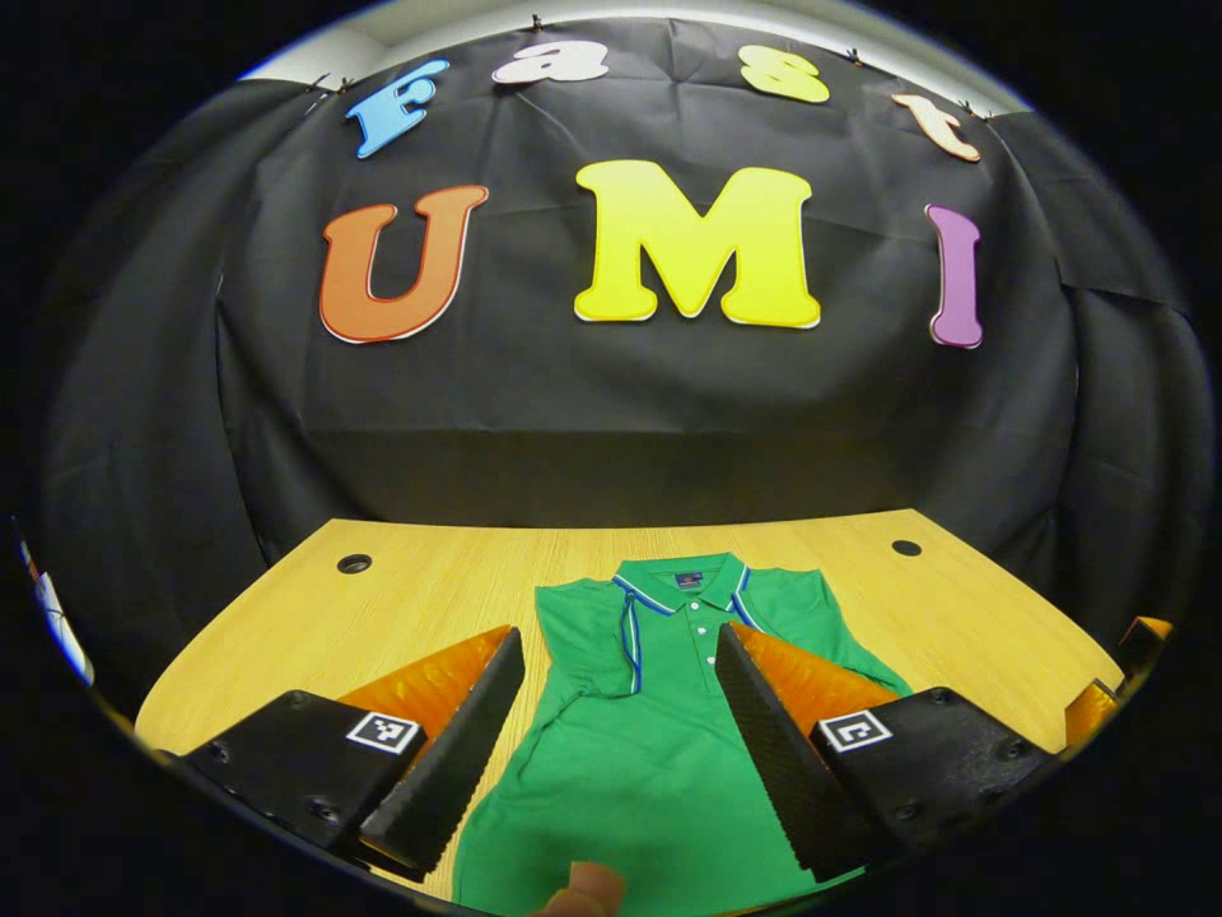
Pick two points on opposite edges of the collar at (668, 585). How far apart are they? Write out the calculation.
True span ≈ 14.7 cm
Edges: (624, 588), (748, 580)
Span in pixels = sqrt((748 - 624)^2 + (588 - 580)^2) = 124 px
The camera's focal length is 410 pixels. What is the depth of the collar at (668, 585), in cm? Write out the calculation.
Depth = focal length * true span / span in pixels = 410 * 14.7 / 124 = 48.6 cm
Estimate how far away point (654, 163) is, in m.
0.429
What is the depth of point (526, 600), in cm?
43.0
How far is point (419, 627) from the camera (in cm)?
36.1
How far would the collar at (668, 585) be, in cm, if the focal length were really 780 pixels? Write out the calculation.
Depth = focal length * true span / span in pixels = 780 * 14.7 / 124 = 92.5 cm
